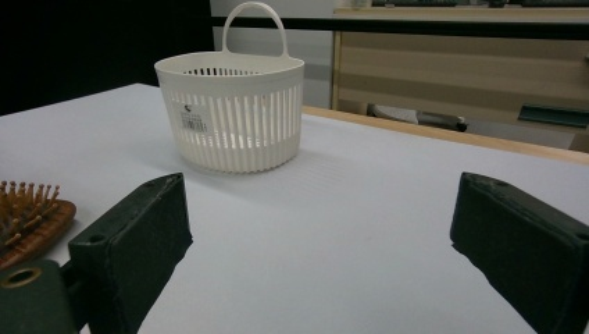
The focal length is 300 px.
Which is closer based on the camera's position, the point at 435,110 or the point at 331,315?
the point at 331,315

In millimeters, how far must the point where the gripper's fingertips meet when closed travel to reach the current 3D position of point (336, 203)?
156

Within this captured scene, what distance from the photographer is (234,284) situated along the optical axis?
18.9cm

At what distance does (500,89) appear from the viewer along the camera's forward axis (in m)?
1.190

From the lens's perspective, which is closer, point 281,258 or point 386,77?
point 281,258

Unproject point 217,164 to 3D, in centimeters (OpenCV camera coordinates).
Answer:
(-7.7, -0.2, 30.4)

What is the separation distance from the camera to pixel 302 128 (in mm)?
417

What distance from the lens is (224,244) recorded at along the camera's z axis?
0.221 metres

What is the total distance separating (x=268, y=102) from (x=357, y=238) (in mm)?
143

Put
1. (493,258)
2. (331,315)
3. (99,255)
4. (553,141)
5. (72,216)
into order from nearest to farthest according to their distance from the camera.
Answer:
(99,255)
(493,258)
(331,315)
(72,216)
(553,141)

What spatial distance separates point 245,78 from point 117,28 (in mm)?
1448

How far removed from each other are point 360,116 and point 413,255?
0.352 m

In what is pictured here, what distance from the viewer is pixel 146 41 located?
1462mm

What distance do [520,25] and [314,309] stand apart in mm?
1036

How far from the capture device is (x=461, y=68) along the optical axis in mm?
1221

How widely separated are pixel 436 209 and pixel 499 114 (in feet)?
4.094

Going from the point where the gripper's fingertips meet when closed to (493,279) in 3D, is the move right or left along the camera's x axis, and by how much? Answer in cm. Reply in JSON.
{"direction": "right", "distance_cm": 4.6}

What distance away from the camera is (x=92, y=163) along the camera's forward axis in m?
0.336

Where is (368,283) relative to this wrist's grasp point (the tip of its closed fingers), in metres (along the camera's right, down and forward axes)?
(0.038, 0.066, 0.076)

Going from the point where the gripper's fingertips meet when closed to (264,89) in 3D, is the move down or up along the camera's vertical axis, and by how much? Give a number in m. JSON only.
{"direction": "up", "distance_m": 0.075}

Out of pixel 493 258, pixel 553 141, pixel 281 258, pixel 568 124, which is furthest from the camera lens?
pixel 553 141

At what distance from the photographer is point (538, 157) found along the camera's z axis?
33.1 cm

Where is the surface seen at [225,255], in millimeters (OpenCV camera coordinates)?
(-48, 62, 211)

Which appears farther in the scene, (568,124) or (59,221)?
(568,124)

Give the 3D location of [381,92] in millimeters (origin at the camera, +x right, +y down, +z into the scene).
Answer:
(417, -353, 1433)

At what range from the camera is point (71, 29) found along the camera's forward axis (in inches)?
48.59

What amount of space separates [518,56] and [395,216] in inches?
48.45
